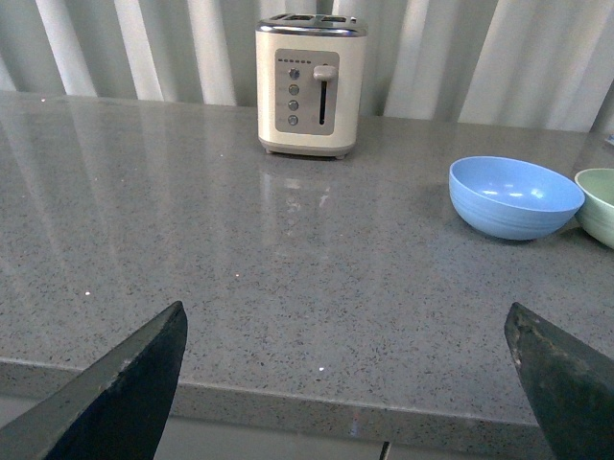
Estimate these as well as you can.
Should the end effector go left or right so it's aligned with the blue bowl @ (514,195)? Right.
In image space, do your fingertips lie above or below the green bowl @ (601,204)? Below.
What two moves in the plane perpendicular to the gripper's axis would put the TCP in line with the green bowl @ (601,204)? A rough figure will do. Right 11 inches / down 4 inches.
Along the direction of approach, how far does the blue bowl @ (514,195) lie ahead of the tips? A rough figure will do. Around 13 inches.
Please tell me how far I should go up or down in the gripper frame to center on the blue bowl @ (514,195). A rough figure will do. Down 5 inches.
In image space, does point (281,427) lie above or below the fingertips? Below.
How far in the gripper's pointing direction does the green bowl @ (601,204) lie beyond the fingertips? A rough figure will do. Around 10 inches.
